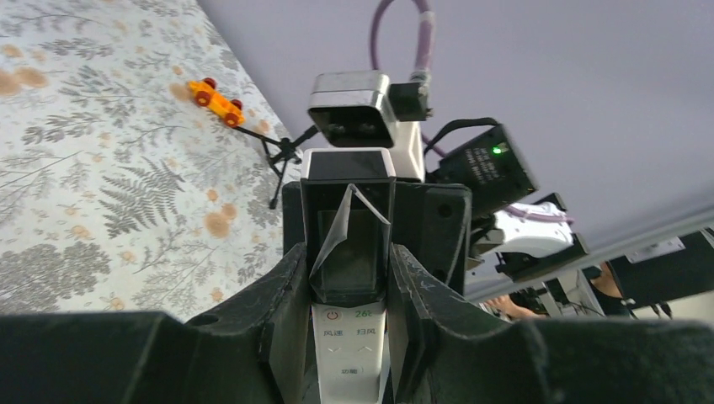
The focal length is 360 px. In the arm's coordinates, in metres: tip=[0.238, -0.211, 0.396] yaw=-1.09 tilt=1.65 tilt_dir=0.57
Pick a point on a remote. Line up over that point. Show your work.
Remote: at (349, 341)
Where the gripper would land: below the picture
Gap right in the picture ≈ 0.017 m
Gap up in the picture ≈ -0.027 m (measured parallel to the ground, though from here the point appears above the landing spot)
Picture right, in the arm's axes = (cos(yaw), sin(yaw)) = (cos(-1.09), sin(-1.09)) = (0.462, -0.887)
Picture up, in the arm's axes = (-sin(yaw), cos(yaw)) = (0.887, 0.462)
Move = gap right × picture right + gap up × picture up = 0.017 × (0.462, -0.887) + (-0.027) × (0.887, 0.462) = (-0.016, -0.028) m
New position = tip + move = (0.238, -0.211) + (-0.016, -0.028) = (0.222, -0.239) m
Length of the move = √((-0.016)² + (-0.028)²) = 0.032 m
Lined up before the move (within 0.02 m)? 0.032 ≥ 0.02, so no
